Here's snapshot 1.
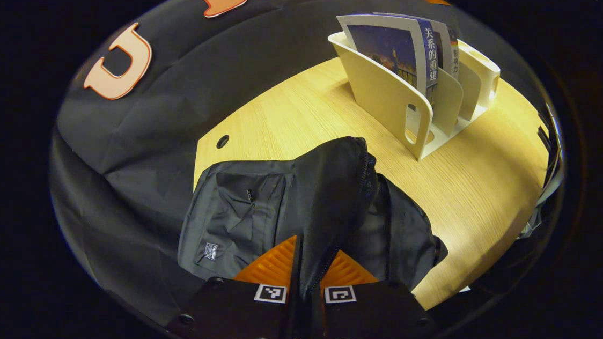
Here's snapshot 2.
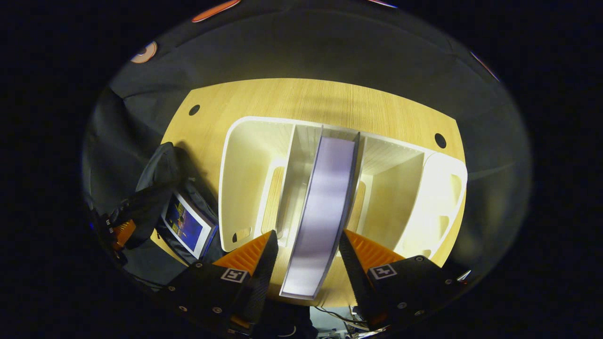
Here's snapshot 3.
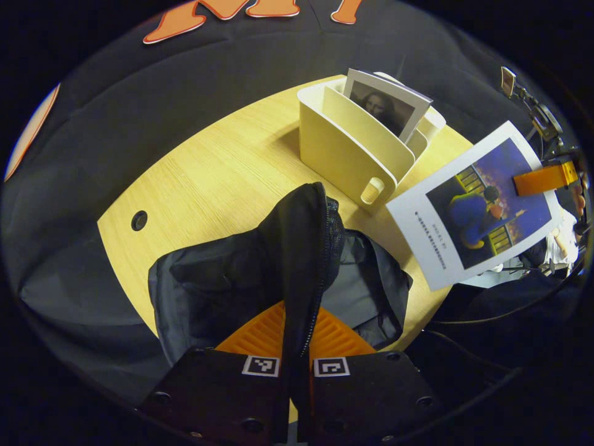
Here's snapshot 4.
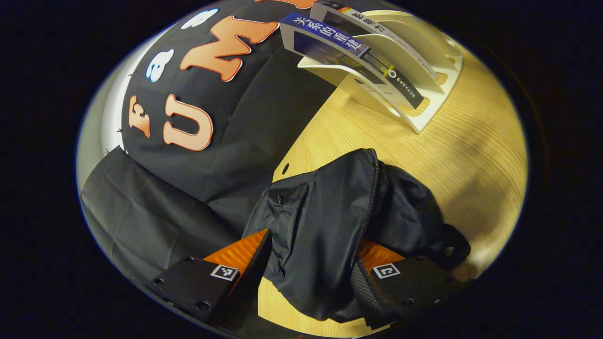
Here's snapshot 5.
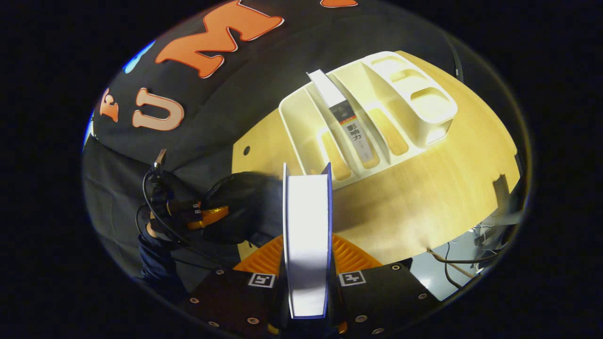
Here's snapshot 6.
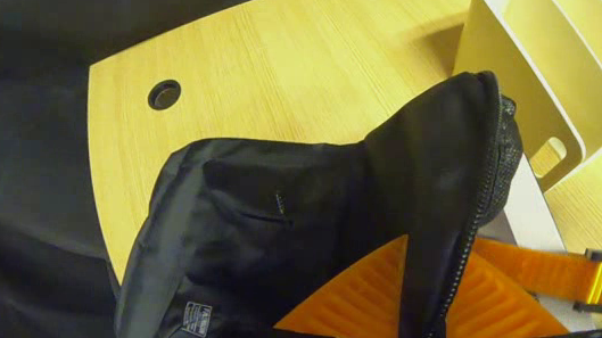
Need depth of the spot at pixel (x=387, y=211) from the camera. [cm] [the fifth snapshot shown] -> Roughly 31 centimetres.
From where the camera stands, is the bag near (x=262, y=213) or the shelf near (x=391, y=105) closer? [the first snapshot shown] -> The shelf is in front.
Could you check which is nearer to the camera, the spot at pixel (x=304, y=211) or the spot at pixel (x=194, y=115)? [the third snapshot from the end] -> Should be the spot at pixel (x=304, y=211).
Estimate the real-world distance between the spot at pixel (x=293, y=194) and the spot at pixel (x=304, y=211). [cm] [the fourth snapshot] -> About 7 centimetres, straight-line.
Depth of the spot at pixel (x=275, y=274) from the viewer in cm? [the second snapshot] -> 30 centimetres from the camera.
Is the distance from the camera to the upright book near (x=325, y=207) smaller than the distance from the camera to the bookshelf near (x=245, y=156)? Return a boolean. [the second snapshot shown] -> true
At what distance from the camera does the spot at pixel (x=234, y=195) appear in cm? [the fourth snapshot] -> 88 centimetres.
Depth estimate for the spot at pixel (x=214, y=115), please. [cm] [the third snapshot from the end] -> Approximately 54 centimetres.
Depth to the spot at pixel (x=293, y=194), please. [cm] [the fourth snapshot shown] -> Estimated at 34 centimetres.
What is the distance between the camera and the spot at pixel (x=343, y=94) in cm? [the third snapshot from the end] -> 44 centimetres or so.
